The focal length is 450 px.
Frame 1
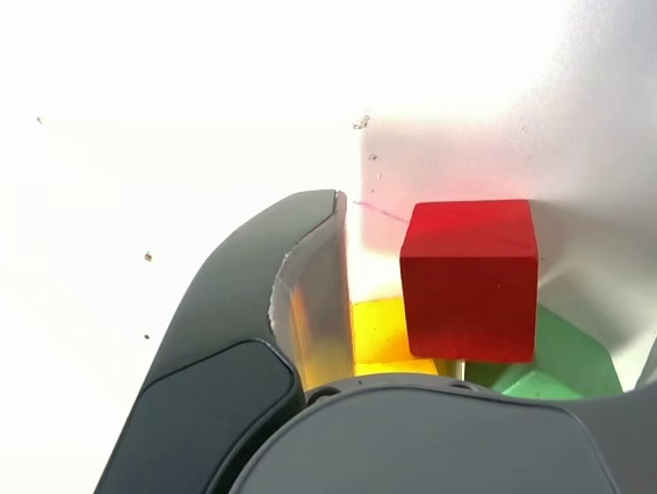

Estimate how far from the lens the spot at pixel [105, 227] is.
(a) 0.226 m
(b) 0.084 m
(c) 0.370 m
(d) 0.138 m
a

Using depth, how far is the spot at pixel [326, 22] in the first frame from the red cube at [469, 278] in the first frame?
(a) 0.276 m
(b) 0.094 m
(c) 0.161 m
b

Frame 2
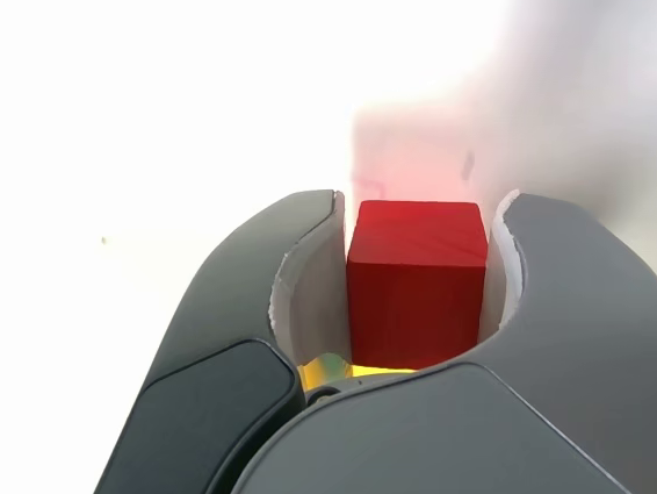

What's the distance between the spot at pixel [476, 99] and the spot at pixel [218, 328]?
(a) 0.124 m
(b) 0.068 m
a

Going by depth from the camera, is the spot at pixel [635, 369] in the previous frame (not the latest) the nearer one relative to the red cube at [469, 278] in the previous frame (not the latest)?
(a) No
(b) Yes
a

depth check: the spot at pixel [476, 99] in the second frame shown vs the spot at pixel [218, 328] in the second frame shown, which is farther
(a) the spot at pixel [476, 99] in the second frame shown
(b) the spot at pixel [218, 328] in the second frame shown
a

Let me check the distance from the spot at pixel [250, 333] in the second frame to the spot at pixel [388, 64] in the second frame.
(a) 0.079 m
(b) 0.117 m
b

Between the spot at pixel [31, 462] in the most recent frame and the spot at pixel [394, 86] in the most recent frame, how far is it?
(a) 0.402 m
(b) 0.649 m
a

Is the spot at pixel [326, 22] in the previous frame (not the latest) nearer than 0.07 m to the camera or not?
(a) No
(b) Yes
a

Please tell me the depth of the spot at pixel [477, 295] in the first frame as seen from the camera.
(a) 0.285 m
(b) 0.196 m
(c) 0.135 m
c

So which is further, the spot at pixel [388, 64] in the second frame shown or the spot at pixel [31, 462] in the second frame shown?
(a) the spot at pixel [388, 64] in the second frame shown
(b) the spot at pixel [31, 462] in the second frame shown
b

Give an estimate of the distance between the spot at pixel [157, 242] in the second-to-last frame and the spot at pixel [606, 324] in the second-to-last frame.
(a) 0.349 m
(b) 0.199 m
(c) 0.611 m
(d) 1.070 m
b

